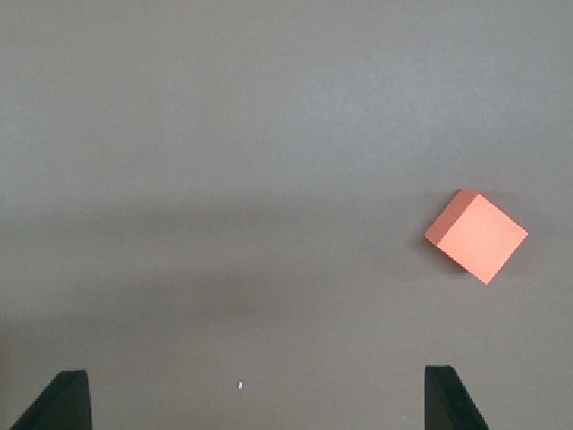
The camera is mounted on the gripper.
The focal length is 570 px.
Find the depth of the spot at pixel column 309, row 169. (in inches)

I'd say 22.7 in.

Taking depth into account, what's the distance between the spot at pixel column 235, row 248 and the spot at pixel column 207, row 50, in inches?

I'd say 8.0 in.

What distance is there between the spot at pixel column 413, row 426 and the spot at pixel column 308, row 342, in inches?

It comes to 5.5 in.

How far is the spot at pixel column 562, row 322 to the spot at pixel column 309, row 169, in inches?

Roughly 11.9 in.

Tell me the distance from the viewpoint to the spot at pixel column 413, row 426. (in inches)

It's roughly 23.7 in from the lens.

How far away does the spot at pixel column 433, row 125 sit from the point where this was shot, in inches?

Its depth is about 22.3 in.

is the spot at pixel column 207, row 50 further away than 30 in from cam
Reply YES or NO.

NO.

